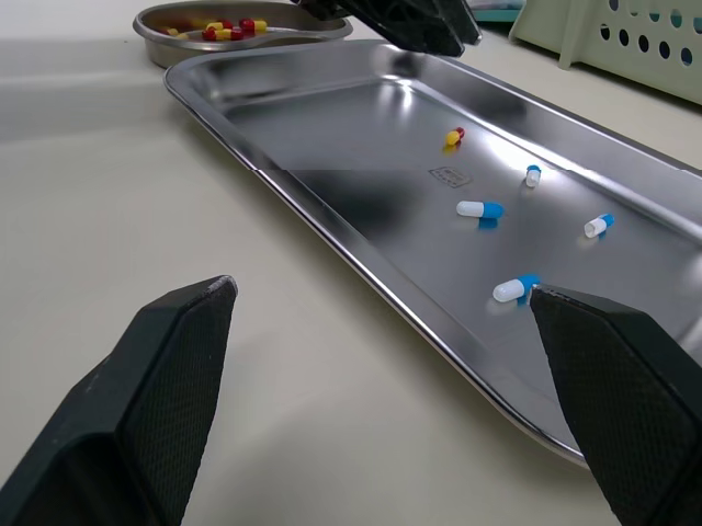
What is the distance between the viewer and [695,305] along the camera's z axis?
18.3 cm

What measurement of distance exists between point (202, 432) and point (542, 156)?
27.2 centimetres

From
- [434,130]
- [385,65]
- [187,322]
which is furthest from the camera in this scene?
[385,65]

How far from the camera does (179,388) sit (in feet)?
0.226

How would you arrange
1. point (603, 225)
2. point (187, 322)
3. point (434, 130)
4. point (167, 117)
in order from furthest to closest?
point (434, 130)
point (167, 117)
point (603, 225)
point (187, 322)

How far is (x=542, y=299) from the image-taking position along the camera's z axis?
0.323 feet

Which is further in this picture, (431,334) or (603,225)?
(603,225)

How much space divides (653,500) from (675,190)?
0.757ft

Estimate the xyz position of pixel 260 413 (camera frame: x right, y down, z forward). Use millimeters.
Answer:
(-25, 41, 119)

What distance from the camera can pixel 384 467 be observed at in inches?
4.40

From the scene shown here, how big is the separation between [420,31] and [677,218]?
17.3 cm

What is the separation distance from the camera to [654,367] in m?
0.064

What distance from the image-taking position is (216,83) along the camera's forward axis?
0.270m

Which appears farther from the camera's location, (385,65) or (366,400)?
(385,65)

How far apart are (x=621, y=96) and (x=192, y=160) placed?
399mm

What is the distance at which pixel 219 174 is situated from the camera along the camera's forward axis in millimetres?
209

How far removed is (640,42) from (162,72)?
0.421m

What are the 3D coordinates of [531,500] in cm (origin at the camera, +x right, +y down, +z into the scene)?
(4.6, 5.9, 10.7)

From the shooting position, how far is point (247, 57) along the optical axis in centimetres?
28.2

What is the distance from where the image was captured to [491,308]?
162 millimetres

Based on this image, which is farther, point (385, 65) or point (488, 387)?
point (385, 65)

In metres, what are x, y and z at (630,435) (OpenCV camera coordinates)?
(0.045, 0.027, 0.068)
